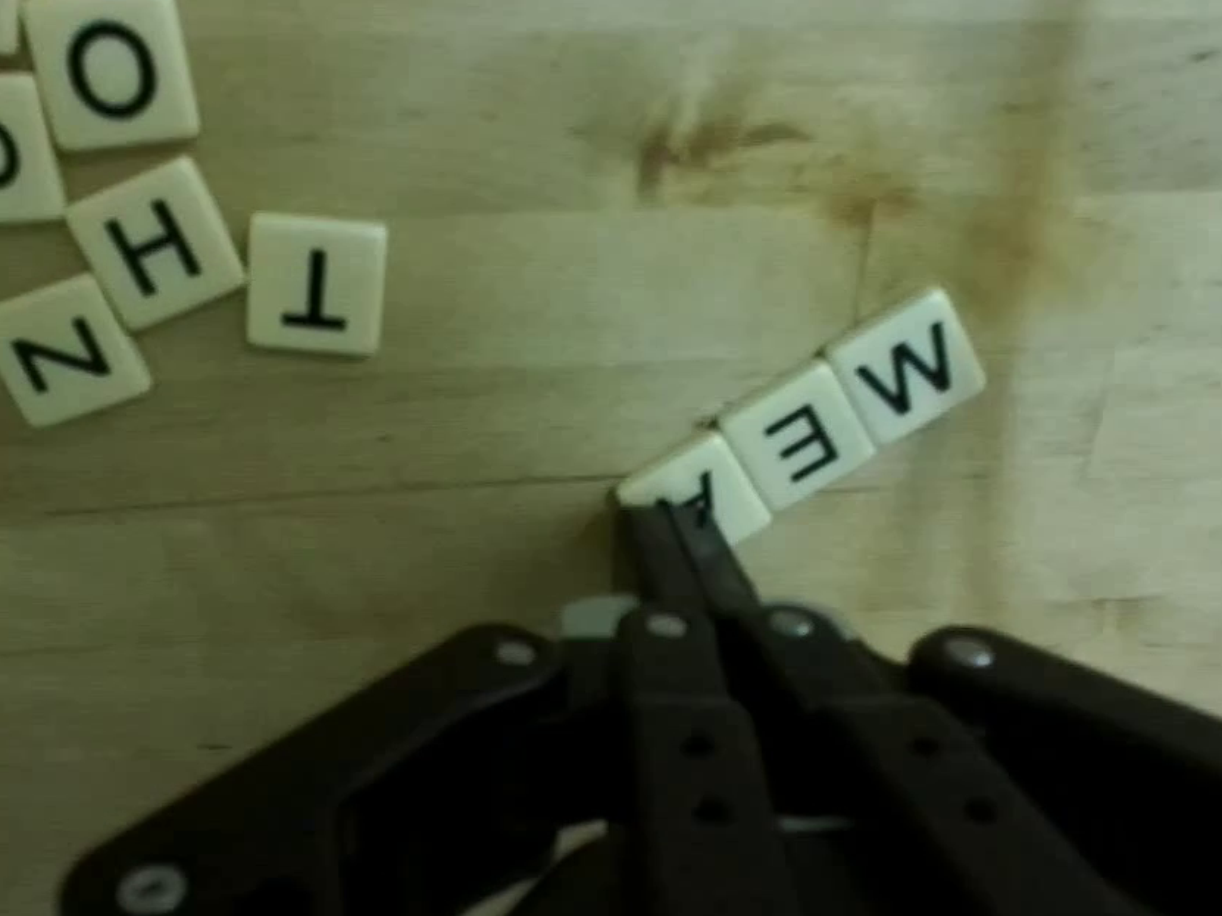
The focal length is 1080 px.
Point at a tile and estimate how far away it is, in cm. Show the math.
Pixel: (315, 280)
Endpoints: (309, 352), (320, 218)
Size in pixels = √((320 − 309)² + (352 − 218)²) = 134 px
True size ≈ 1.9 cm
Depth = focal length × true size / size in pixels = 1080 × 1.9 / 134 = 15.3 cm
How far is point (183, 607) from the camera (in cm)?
17.6
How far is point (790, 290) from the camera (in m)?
0.16
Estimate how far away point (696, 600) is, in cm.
13.7
